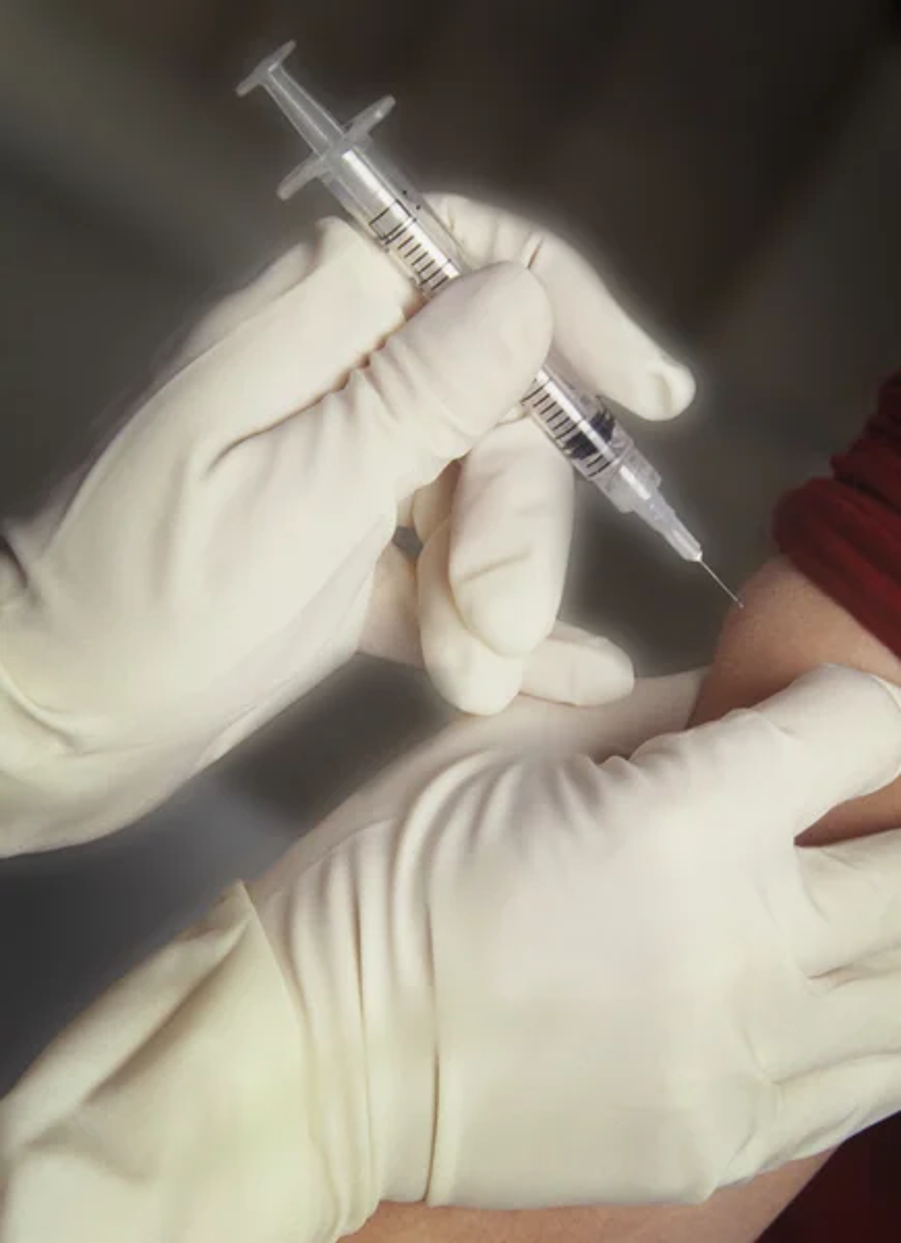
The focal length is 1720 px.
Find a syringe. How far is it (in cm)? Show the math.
Location: (446, 264)
Opposite edges: (259, 65), (736, 599)
Apparent size = √((736 − 259)² + (599 − 65)²) = 716 px
Actual size ≈ 13.0 cm
Depth = focal length × actual size ÷ apparent size = 1720 × 13.0 ÷ 716 = 31.2 cm
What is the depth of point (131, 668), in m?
0.301
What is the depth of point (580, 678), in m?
0.333
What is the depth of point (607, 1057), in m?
0.285
